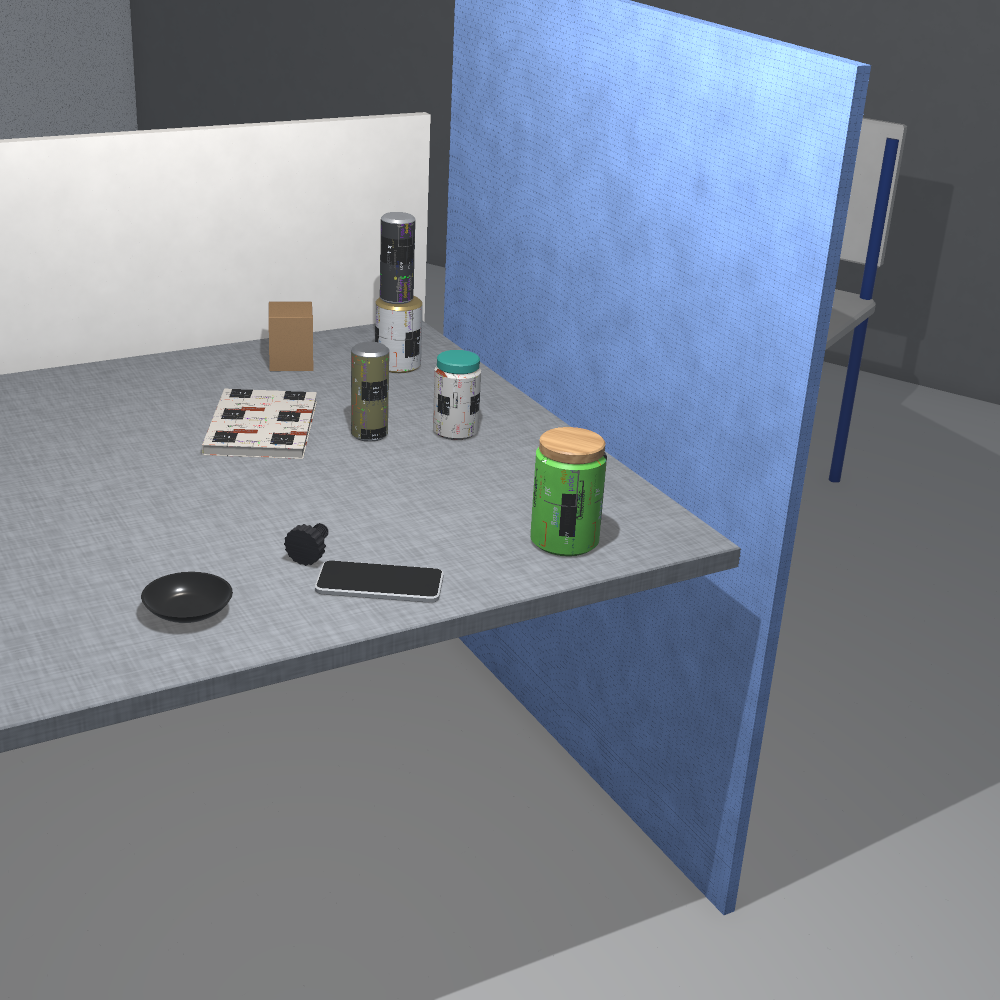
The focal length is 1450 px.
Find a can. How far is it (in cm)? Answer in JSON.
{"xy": [397, 257], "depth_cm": 221.9}
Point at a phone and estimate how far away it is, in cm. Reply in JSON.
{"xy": [379, 581], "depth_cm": 169.1}
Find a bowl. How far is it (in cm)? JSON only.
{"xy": [187, 596], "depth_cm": 164.7}
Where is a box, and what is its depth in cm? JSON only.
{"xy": [290, 336], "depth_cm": 225.3}
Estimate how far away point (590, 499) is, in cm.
175.2
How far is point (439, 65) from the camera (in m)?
4.552
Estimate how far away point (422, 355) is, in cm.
236.9
